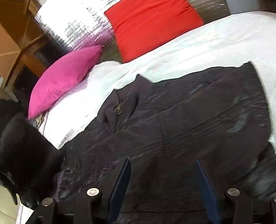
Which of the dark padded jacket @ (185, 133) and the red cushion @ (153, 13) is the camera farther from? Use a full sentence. Comparing how far the dark padded jacket @ (185, 133) and the red cushion @ (153, 13) are from the camera, the farther is the red cushion.
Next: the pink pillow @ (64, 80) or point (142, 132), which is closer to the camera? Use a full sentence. Of the two, the pink pillow @ (64, 80) and point (142, 132), the one nearest the camera is point (142, 132).
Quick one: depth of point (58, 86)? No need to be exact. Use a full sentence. In this image, the depth of point (58, 86) is roughly 0.55 metres.
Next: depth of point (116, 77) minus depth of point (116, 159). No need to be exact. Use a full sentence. The difference in camera distance, point (116, 77) minus point (116, 159), is 0.31 metres.
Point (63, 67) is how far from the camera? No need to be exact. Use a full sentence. The depth of point (63, 67) is 0.59 metres.
